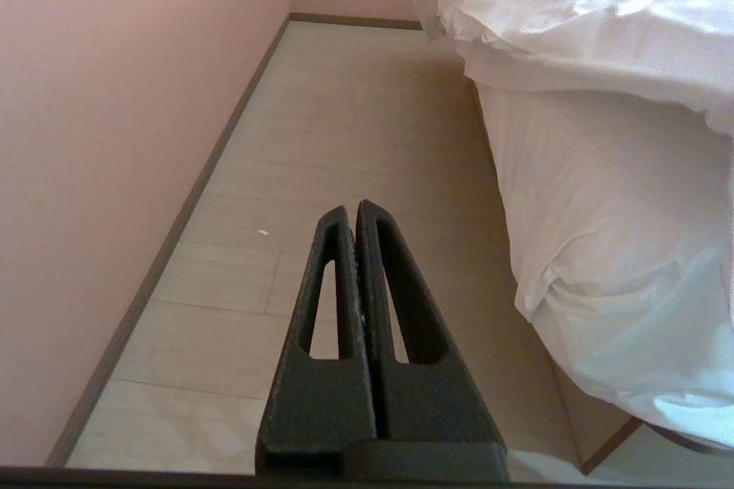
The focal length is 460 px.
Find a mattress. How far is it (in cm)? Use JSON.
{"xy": [612, 160], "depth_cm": 48.6}
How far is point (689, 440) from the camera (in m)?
0.527
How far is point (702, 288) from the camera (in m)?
0.421
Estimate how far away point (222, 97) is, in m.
1.342
